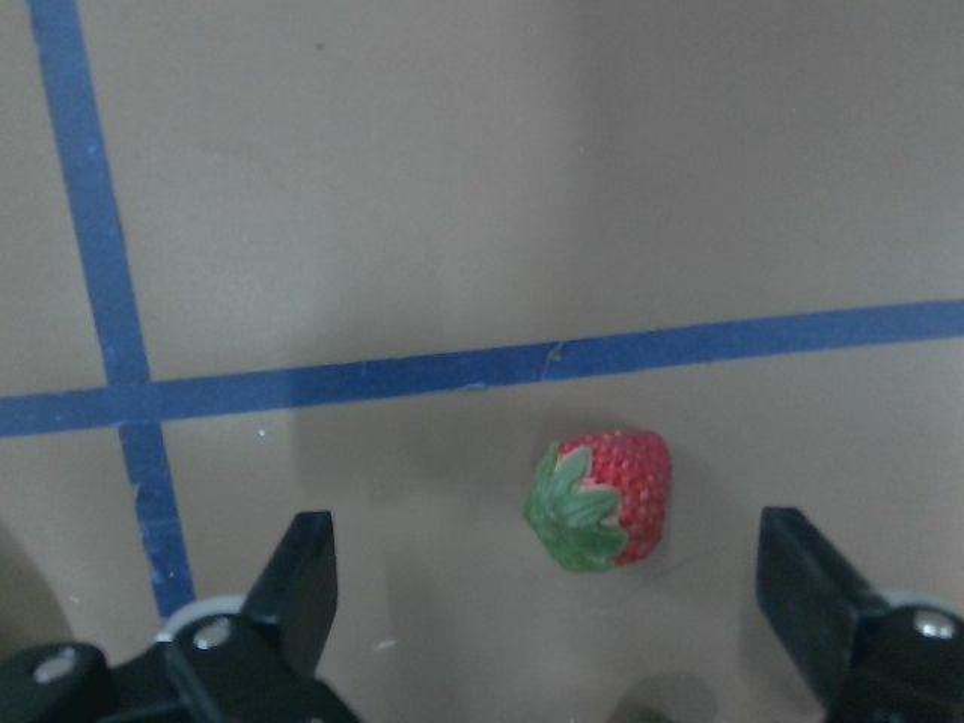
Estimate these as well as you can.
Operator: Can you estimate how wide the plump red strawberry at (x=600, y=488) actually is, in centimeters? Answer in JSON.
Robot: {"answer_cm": 3.1}
